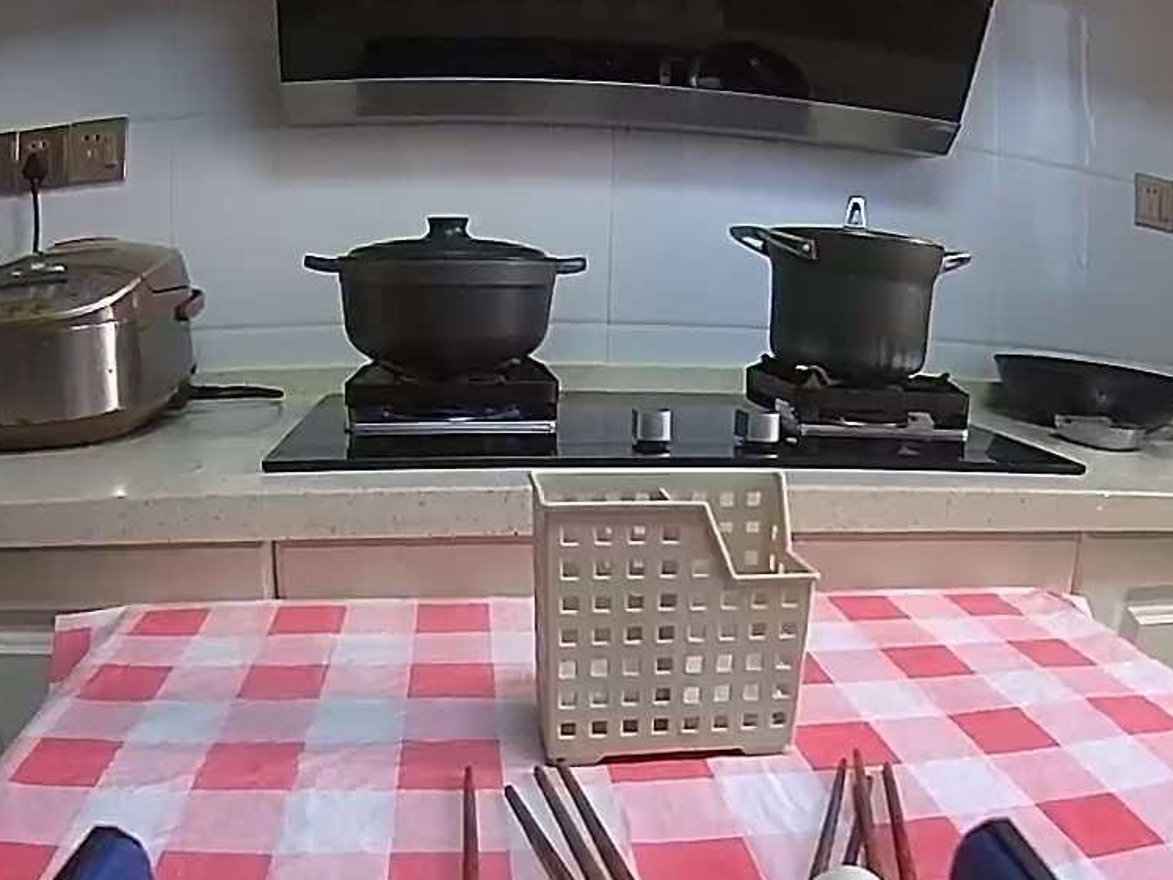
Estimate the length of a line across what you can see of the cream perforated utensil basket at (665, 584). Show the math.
True span ~ 14.5 cm
Edge pixels: (534, 617), (809, 612)
Span in pixels = sqrt((809 - 534)**2 + (617 - 612)**2) = 275 px
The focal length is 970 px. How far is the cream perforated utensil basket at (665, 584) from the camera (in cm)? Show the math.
Distance from the camera = focal length * true span / span in pixels = 970 * 14.5 / 275 = 51.1 cm
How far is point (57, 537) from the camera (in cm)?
71.4
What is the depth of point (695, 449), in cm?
86.9
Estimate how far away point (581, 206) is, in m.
1.247
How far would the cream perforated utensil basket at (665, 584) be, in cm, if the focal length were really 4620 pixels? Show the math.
Distance from the camera = focal length * true span / span in pixels = 4620 * 14.5 / 275 = 243.6 cm
